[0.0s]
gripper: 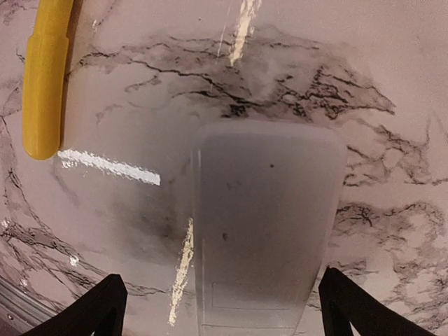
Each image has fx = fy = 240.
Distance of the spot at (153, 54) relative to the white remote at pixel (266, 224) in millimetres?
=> 76
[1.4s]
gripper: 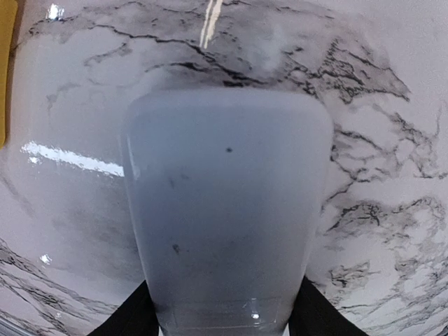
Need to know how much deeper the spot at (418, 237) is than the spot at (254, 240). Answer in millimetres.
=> 31
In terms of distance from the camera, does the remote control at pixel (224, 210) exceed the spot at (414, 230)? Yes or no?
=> No
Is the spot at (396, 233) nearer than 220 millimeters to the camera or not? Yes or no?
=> Yes
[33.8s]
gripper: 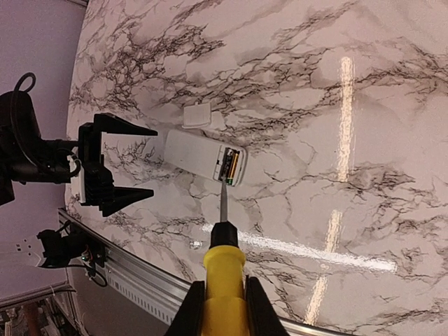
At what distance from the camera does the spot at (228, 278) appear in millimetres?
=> 86
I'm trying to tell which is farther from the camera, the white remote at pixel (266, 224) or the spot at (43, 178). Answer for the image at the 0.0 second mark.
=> spot at (43, 178)
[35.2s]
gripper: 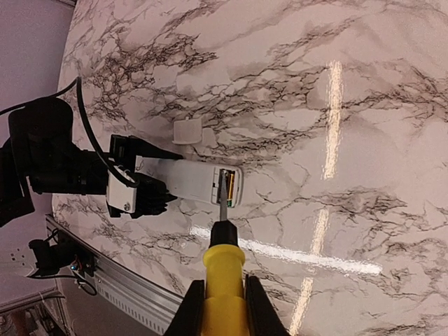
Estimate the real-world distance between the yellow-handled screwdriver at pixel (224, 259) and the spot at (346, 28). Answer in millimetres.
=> 289
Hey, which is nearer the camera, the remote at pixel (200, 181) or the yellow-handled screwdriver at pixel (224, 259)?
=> yellow-handled screwdriver
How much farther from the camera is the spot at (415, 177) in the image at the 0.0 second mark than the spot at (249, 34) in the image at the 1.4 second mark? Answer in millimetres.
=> 28
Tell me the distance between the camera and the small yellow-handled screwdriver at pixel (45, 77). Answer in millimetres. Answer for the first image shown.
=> 76
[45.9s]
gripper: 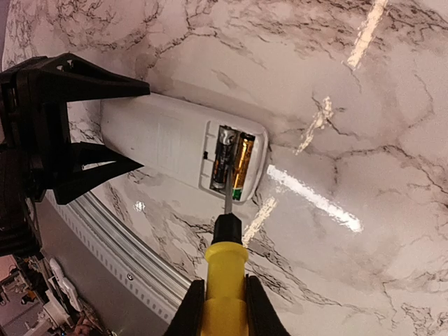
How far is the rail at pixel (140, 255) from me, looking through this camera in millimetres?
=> 257
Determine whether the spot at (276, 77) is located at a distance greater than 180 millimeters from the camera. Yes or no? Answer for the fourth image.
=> Yes
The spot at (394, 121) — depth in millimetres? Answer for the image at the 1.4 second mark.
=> 72
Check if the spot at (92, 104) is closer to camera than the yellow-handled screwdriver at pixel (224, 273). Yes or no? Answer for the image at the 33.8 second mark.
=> No
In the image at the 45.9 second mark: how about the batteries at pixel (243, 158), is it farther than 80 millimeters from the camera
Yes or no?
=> Yes
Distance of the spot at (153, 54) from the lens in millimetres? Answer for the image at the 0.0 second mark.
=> 84
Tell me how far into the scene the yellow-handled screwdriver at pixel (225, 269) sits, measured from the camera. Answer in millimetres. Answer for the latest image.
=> 87
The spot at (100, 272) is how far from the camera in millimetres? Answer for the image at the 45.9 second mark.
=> 345
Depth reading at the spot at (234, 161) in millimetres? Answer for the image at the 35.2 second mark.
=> 312
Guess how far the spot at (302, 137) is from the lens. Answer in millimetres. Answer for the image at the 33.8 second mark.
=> 273
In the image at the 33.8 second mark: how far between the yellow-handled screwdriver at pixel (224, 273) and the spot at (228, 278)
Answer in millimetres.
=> 3
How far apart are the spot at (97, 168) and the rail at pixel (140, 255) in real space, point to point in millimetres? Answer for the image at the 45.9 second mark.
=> 137
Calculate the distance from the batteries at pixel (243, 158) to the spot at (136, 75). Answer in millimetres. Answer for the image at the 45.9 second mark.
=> 112
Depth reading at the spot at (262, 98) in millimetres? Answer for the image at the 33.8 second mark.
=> 299
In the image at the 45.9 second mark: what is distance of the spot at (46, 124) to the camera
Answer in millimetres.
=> 134
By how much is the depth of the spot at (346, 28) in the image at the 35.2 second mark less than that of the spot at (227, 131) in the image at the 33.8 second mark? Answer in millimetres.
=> 98
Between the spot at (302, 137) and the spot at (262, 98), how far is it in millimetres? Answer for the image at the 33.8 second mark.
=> 72
